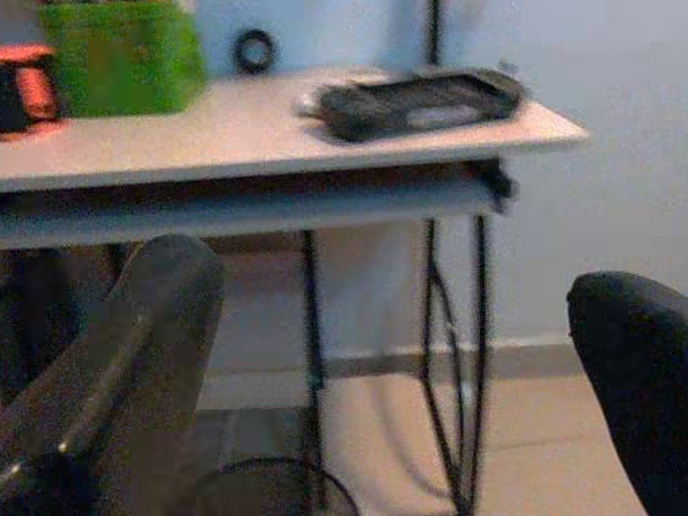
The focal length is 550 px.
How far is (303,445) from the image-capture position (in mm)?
1006

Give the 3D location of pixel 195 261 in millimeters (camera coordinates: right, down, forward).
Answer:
(-24, 0, 88)

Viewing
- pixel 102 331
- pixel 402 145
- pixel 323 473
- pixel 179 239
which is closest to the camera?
pixel 102 331

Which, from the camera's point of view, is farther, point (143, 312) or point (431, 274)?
point (431, 274)

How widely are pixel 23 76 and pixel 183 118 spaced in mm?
161

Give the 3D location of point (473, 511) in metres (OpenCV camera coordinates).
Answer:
(0.195, 0.381, 0.836)

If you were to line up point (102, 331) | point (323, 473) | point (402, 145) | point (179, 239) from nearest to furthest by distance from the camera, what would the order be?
point (102, 331)
point (179, 239)
point (402, 145)
point (323, 473)

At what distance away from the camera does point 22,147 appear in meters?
0.544

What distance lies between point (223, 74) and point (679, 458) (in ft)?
2.791

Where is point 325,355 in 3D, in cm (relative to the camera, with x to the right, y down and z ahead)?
(-3.8, 19.8, 112.8)

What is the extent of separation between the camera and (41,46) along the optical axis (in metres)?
0.596

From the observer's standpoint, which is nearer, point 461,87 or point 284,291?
point 461,87

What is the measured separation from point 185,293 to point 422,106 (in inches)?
17.53

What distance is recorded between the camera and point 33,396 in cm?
6.3

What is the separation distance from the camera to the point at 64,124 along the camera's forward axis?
2.023ft

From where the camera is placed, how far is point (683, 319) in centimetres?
7.4

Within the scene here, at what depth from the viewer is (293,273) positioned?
961 mm

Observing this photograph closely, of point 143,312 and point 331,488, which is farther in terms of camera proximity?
point 331,488

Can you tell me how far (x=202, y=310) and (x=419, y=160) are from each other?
41.8cm

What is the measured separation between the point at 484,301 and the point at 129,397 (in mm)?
640

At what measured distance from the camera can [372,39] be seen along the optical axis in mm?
834

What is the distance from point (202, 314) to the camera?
0.278 feet

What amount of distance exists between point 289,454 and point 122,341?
3.257 feet
